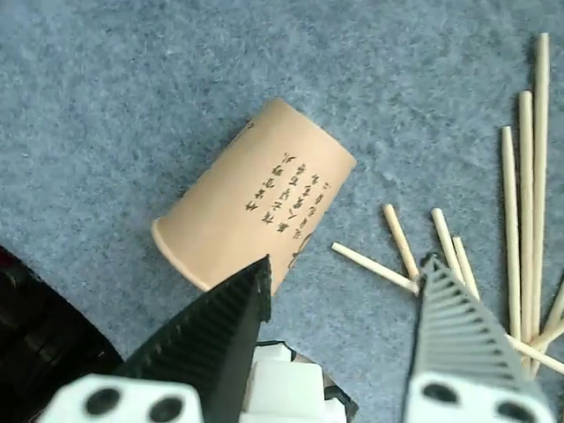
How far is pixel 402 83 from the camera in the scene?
21.5cm

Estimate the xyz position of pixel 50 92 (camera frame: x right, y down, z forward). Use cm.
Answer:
(-13.0, -6.6, 22.3)

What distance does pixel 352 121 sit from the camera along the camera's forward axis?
0.220 m

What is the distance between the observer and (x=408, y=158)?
0.223 m

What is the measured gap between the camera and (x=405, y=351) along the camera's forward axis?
0.822 feet

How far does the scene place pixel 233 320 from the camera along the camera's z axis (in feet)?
0.345

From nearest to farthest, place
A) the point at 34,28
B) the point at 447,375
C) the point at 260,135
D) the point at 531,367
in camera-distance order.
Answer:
the point at 447,375 → the point at 260,135 → the point at 34,28 → the point at 531,367

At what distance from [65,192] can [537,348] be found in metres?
0.300

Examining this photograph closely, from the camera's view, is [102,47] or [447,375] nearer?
[447,375]

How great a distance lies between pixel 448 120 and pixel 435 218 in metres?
0.055

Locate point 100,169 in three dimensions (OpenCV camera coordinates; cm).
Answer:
(-10.6, -2.4, 23.3)

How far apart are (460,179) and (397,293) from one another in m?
0.077

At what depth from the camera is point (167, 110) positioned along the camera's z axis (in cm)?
22.3

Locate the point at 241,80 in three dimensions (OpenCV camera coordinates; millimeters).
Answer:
(-22, -71, 218)

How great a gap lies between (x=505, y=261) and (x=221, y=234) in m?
0.171

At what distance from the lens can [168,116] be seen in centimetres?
22.4

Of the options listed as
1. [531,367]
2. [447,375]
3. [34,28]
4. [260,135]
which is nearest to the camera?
[447,375]

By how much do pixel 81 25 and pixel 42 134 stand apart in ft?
0.213

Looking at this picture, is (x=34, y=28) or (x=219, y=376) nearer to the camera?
(x=219, y=376)

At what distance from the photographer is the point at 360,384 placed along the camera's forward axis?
0.257 m

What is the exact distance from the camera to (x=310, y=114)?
0.723ft

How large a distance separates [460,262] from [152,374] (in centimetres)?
19.8
